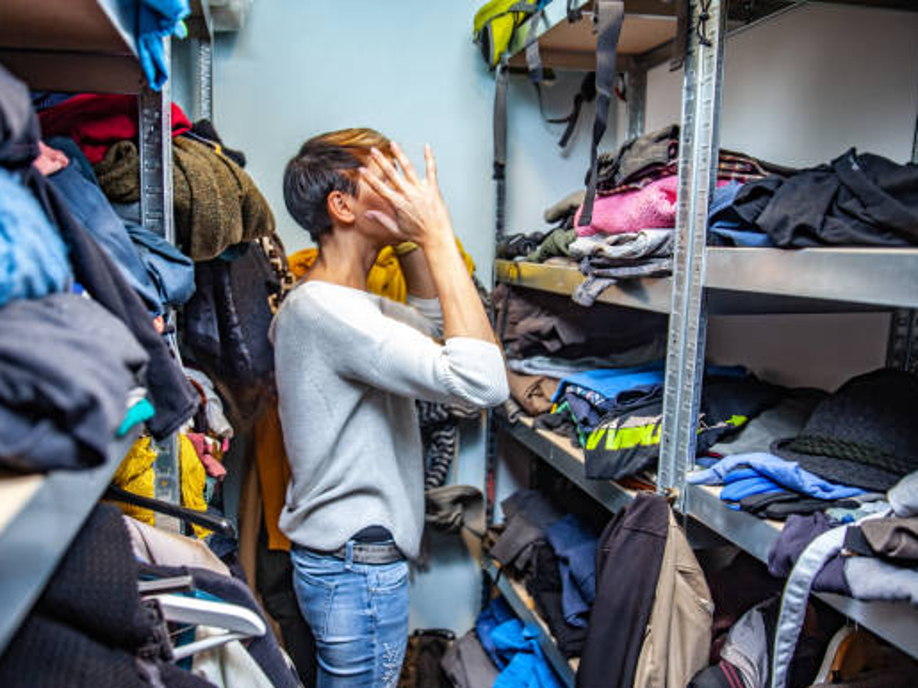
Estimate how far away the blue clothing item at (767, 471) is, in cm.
95.1
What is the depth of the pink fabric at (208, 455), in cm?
120.6
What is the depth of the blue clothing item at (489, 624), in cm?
193.3
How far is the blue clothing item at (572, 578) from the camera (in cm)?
147.1
